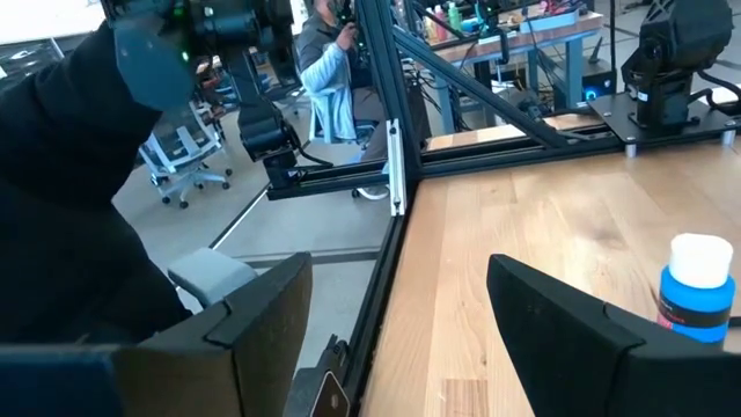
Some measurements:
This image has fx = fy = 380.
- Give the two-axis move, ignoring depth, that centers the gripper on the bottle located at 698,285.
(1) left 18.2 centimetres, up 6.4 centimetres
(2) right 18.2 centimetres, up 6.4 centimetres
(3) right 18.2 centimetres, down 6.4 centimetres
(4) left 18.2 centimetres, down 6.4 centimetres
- 3
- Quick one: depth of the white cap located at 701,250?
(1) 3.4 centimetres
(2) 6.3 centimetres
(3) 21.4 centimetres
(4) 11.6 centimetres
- 3
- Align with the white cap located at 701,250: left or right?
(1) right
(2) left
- 1
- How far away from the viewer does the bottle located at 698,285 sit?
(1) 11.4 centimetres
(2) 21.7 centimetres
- 2
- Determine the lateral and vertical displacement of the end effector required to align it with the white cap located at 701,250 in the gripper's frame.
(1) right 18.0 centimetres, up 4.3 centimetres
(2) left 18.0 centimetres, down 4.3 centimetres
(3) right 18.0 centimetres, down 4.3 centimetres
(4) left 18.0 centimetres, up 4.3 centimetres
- 3
